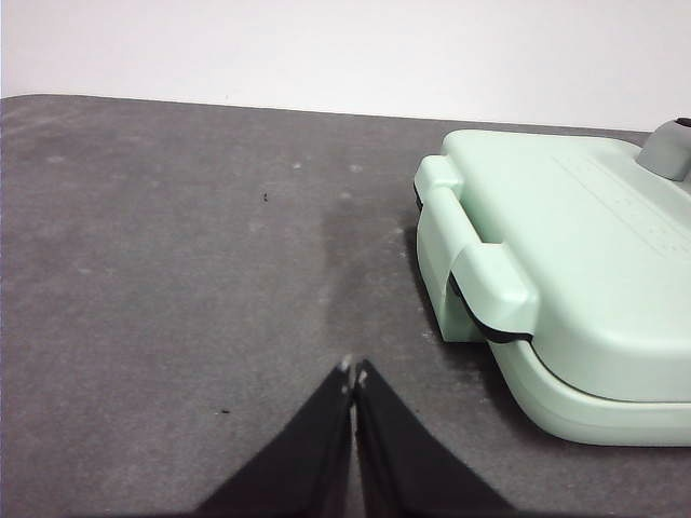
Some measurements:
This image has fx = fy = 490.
For this image, determine the depth of the point at x=7, y=382.
=> Roughly 25.3 cm
Tell me if the point at x=351, y=499 is farther away than the point at x=495, y=398. Return a boolean.
=> False
Can you tell how far the point at x=596, y=40 is from the camera?
=> Roughly 66.8 cm
Estimate how far the point at x=596, y=40 lies from the point at x=108, y=46 in the physical scene.
=> Roughly 64.1 cm
Which is more close to camera, the point at x=613, y=105 or the point at x=108, y=46?
=> The point at x=108, y=46
